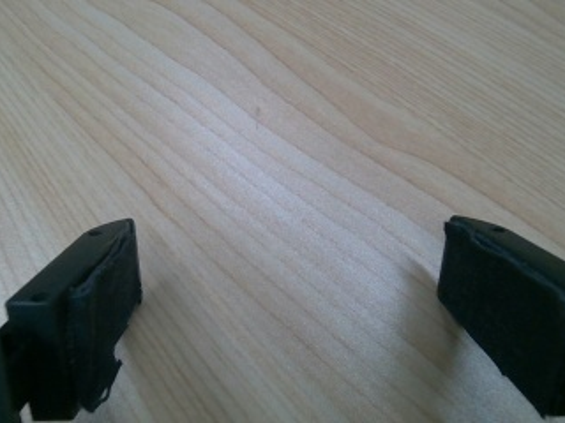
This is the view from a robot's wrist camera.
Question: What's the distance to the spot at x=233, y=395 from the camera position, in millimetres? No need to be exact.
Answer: 89 mm.

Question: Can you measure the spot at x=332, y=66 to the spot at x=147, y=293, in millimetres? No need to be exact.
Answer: 105 mm.

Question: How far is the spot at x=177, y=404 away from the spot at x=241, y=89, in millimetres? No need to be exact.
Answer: 103 mm.

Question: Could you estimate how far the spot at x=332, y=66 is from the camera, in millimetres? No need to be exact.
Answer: 146 mm.

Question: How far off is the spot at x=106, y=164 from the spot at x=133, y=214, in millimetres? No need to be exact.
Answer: 21 mm.

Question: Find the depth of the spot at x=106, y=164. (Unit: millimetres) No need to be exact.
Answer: 118 mm.

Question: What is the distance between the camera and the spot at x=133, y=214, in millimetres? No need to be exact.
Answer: 111 mm.

